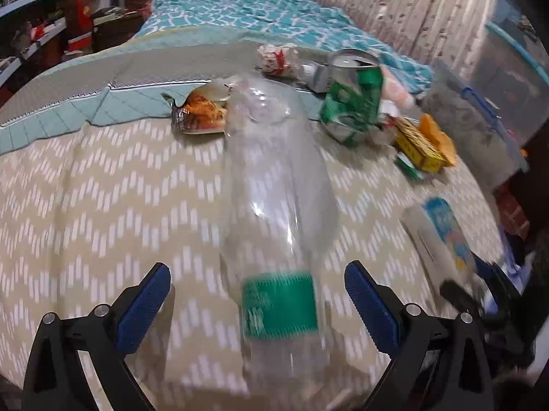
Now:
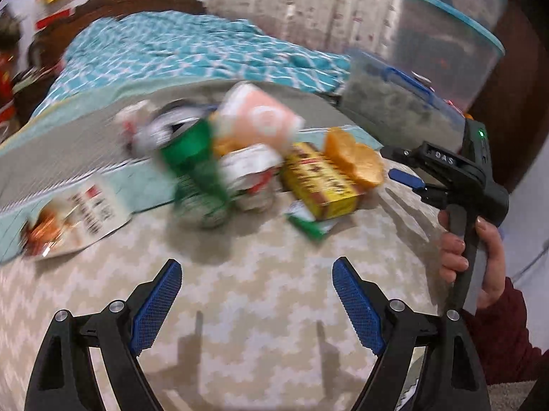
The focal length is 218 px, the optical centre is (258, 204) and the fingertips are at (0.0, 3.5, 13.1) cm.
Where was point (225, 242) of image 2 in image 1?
[357, 157]
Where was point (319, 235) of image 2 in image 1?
[415, 180]
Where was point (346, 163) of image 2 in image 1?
[435, 140]
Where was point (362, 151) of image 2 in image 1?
[444, 138]
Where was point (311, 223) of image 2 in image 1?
[412, 168]
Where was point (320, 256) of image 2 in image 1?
[414, 194]
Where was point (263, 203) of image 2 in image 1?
[384, 143]
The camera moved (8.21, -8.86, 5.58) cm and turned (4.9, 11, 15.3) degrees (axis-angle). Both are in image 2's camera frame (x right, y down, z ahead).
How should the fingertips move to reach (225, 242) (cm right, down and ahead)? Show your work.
In image 1: (357, 157)
Lens distortion: too large to triangulate
Depth ≈ 19.1 cm
Right of the camera = (x − centre x) × depth ÷ focal length = (225 − 258) × 19.1 ÷ 218 = -2.9 cm
Down from the camera = (y − centre y) × depth ÷ focal length = (242 − 204) × 19.1 ÷ 218 = 3.3 cm
Offset = (right, down, depth) − fingertips = (-2.9, 3.3, 19.1) − (0.0, 3.5, 13.1) = (-2.9, -0.2, 6.0) cm
Between the fingers? no
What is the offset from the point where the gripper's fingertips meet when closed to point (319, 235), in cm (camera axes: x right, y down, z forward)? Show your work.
In image 1: (415, 180)
Lens distortion: too large to triangulate
Depth ≈ 20.6 cm
Right of the camera ≈ 6.0 cm
Down from the camera ≈ 3.1 cm
Offset = (right, down, depth) − fingertips = (6.0, 3.1, 20.6) − (0.0, 3.5, 13.1) = (6.0, -0.4, 7.5) cm
Between the fingers? no
